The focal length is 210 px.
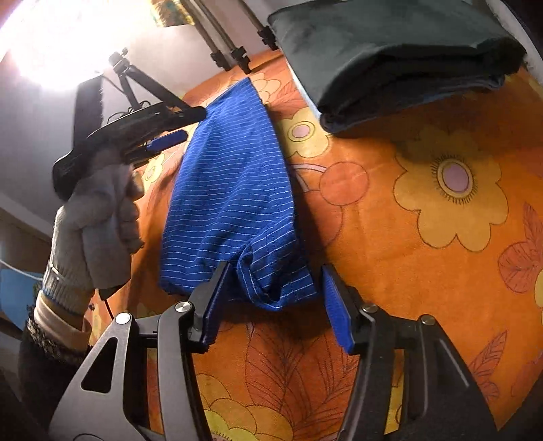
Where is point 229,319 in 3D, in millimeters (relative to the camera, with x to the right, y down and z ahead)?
(-31, 78, 139)

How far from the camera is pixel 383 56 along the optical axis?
84mm

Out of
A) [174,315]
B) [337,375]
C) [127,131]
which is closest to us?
[174,315]

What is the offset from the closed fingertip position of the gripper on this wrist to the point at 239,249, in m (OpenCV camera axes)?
(-0.023, -0.012, 0.012)

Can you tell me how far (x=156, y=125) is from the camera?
14.7 cm

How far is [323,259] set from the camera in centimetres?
12.8

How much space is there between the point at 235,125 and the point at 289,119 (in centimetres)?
5.8

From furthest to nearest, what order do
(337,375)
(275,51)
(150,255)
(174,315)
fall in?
(275,51) > (150,255) > (337,375) > (174,315)

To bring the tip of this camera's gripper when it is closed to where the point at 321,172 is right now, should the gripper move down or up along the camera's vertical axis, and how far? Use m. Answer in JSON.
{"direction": "up", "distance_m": 0.069}

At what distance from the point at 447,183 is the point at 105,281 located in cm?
28.6

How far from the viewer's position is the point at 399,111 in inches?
5.58

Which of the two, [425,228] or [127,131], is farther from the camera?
[127,131]

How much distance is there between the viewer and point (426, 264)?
0.10 meters

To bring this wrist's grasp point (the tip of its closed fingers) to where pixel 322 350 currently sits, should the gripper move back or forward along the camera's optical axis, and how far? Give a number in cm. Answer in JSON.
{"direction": "back", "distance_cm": 2.5}

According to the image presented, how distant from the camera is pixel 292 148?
17.8 cm

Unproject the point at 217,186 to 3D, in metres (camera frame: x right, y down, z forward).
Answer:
(-0.049, -0.025, 0.182)

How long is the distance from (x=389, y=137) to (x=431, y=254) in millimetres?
95

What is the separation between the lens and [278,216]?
0.14 meters

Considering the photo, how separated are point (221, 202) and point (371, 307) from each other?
13.9 cm

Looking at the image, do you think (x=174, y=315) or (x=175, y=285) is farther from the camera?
(x=175, y=285)

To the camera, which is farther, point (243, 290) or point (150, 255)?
point (150, 255)

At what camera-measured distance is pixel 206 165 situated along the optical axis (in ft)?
0.64

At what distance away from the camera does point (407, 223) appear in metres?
0.11

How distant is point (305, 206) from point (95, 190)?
174 mm

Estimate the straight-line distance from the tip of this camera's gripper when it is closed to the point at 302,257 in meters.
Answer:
0.02

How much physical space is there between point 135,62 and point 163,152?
0.26 m

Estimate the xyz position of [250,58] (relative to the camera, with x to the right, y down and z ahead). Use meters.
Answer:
(-0.043, -0.307, 0.329)
